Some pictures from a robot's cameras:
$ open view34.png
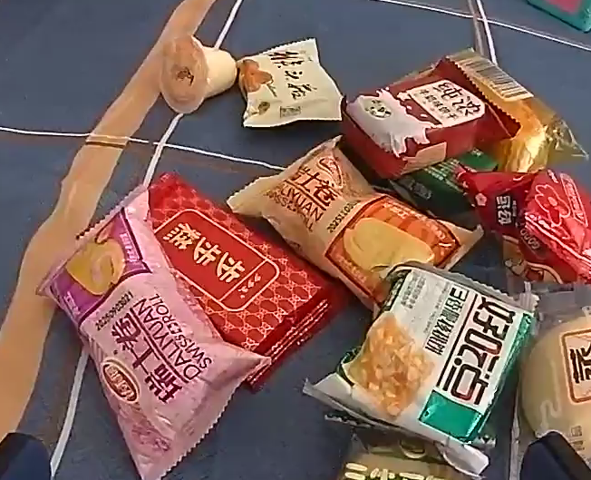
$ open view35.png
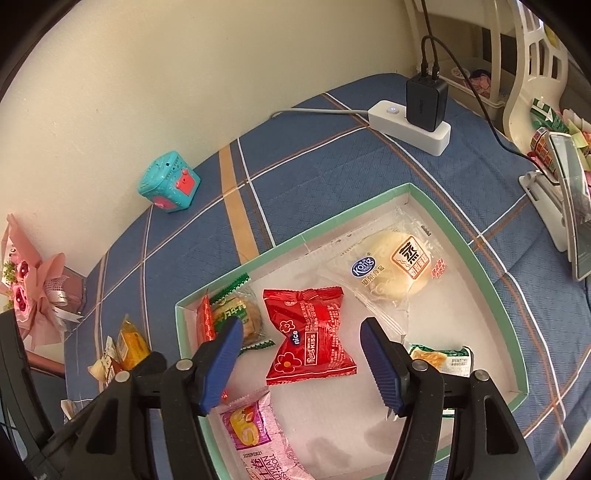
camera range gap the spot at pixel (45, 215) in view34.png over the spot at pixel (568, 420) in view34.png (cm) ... 8.9
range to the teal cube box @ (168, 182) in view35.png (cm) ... 30.1
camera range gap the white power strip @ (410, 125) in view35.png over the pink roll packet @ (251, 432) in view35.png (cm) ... 8.3
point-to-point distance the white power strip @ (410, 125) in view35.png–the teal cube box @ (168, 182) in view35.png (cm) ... 35.9
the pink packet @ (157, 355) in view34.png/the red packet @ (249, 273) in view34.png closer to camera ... pink packet
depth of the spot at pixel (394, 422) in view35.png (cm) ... 14.3
